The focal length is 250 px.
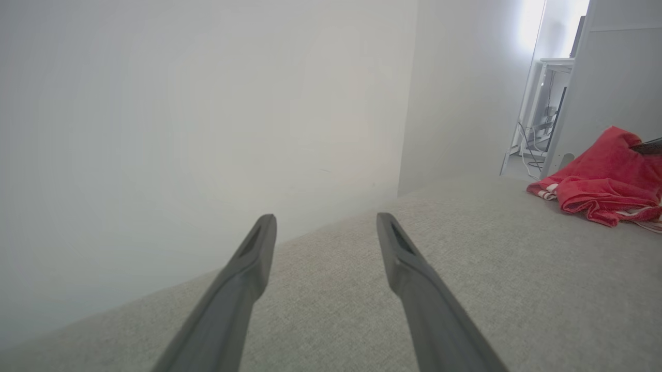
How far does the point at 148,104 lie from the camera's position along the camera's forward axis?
11.61 inches

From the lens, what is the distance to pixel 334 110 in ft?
1.519

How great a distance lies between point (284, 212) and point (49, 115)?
0.321 meters

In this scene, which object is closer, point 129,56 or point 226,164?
point 129,56

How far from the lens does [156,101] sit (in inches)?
11.77

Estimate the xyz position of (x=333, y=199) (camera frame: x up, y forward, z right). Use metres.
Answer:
(-0.047, 0.515, 0.006)

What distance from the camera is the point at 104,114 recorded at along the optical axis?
274 mm

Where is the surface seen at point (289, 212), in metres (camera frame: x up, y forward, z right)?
(-0.066, 0.463, -0.075)

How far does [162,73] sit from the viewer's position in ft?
0.957

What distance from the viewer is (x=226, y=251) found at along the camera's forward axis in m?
0.407

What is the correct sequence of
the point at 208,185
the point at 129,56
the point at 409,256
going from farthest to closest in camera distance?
1. the point at 208,185
2. the point at 129,56
3. the point at 409,256

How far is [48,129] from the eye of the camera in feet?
0.818

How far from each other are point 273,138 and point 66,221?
275 mm

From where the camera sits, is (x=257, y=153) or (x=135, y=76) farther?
(x=257, y=153)

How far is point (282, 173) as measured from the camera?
43.4cm

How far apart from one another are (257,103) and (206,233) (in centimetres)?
21.2

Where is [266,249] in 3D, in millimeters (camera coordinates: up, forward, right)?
(-25, 85, -22)

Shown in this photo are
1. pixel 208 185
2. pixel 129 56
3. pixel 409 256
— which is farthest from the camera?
pixel 208 185

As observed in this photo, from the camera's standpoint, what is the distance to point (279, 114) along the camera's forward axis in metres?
0.401

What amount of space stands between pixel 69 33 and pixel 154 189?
0.185 m

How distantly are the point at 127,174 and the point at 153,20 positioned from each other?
0.182 meters

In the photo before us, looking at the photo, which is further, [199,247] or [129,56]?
[199,247]

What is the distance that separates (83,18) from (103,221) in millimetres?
225
